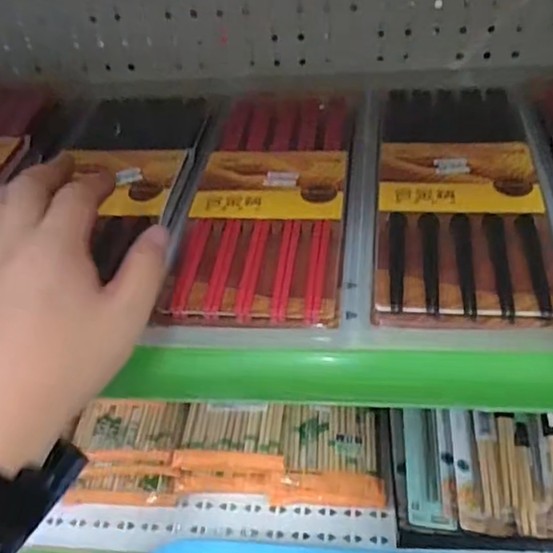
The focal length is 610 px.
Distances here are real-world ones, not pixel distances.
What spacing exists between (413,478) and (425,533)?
0.165 ft

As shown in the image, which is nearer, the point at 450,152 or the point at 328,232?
the point at 328,232

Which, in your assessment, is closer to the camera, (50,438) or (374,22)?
(50,438)

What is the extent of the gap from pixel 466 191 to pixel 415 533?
33.0cm

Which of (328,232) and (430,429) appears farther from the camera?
(430,429)

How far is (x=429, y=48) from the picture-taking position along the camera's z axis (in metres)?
0.57

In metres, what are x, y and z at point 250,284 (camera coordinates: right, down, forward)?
(-0.015, 0.005, 0.362)

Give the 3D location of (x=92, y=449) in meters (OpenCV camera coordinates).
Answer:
(-0.190, 0.179, 0.638)

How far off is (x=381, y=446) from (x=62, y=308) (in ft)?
1.38

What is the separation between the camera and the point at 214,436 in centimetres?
62.9

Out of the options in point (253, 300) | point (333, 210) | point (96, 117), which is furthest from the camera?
point (96, 117)

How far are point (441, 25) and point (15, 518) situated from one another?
0.51m

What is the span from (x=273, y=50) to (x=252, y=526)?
464 mm

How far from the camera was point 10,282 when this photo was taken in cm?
29.5

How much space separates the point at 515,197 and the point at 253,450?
363 mm

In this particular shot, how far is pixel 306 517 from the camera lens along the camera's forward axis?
60.1 centimetres

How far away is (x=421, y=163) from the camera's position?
42.7 cm

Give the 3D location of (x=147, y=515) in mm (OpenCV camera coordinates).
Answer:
(-129, 239, 616)

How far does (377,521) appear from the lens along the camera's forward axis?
0.59 meters

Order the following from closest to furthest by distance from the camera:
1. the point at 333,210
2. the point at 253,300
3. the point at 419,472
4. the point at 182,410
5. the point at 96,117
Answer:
1. the point at 253,300
2. the point at 333,210
3. the point at 96,117
4. the point at 419,472
5. the point at 182,410

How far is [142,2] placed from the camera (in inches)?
22.56

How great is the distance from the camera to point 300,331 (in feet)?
1.13

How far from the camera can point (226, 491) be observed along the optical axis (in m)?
0.62
